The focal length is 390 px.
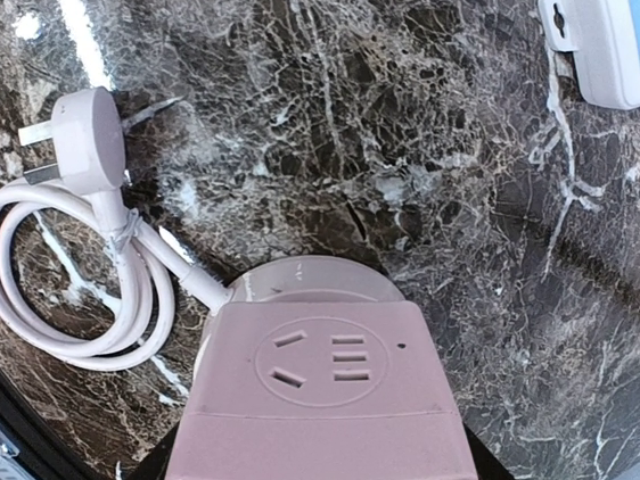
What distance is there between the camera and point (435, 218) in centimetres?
15.9

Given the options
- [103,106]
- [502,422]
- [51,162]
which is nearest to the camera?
[103,106]

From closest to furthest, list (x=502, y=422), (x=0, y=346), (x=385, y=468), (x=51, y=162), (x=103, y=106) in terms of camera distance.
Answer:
(x=385, y=468)
(x=103, y=106)
(x=51, y=162)
(x=0, y=346)
(x=502, y=422)

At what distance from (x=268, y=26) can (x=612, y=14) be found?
5.16 inches

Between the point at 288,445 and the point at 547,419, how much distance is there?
0.251 metres

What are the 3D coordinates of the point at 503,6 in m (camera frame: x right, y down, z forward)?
(0.074, -0.094, 0.125)

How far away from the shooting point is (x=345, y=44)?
130mm

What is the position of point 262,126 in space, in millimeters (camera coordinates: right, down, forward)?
(-21, -42, 139)

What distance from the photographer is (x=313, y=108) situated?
0.453 ft

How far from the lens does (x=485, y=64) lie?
0.135 m

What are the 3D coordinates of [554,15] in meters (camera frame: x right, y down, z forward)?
(0.098, -0.094, 0.124)

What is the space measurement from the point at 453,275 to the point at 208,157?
0.117m

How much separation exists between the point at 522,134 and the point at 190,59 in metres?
0.136

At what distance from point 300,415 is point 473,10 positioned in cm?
15.0

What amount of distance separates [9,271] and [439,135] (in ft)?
0.675

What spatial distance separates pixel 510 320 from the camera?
185 mm

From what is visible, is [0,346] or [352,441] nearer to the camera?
[352,441]

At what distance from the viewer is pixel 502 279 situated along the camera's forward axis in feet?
0.573

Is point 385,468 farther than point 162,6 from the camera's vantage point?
No

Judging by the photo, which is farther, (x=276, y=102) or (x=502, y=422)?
(x=502, y=422)

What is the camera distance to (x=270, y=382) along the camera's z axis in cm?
8.0

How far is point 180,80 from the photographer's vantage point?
5.09 inches

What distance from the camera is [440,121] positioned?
14.3cm
